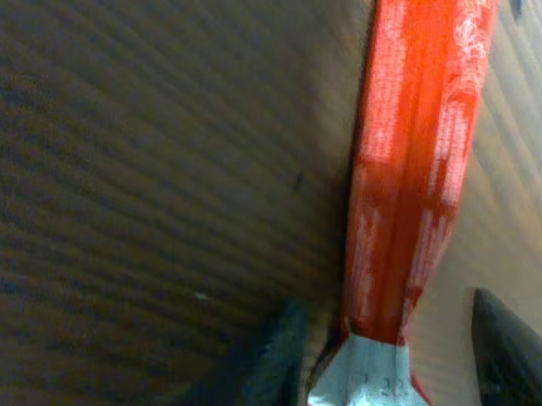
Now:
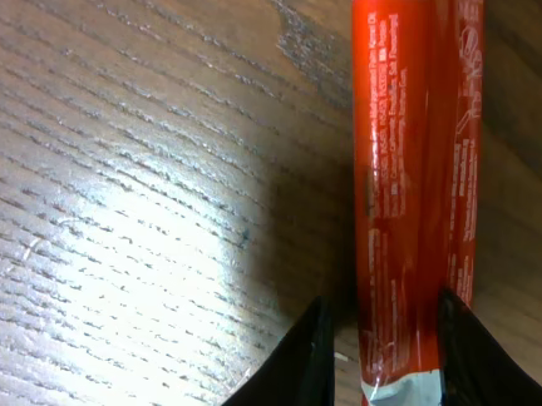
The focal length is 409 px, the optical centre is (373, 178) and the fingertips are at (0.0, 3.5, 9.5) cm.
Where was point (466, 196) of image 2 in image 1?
[449, 153]
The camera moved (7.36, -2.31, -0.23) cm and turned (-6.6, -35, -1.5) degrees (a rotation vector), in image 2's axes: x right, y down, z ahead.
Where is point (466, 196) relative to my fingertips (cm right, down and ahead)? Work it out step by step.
In image 1: (449, 153)
Lens distortion: small
Corrected for the turn = (449, 153) rotated by (6.6, 35, 1.5) degrees = (797, 90)
Parallax in x = 797 − 466 = 331 px
Pixels from centre = 797 − 373 = 424 px
Depth = (focal length × move right − pixels from centre × move ahead) / parallax = (409 × 7.36 − 424 × (-0.23)) / 331 = (3010.24 − (-97.52)) / 331 = 3107.76 / 331 = 9.4 cm
Right of the camera = (x − centre x) × depth / focal length = (466 − 373) × 9.4 / 409 = 2.1 cm
Down from the camera = (y − centre y) × depth / focal length = (196 − 178) × 9.4 / 409 = 0.4 cm
Offset = (right, down, depth) − fingertips = (2.1, 0.4, 9.4) − (0.0, 3.5, 9.5) = (2.1, -3.1, -0.1) cm
Between the fingers? no
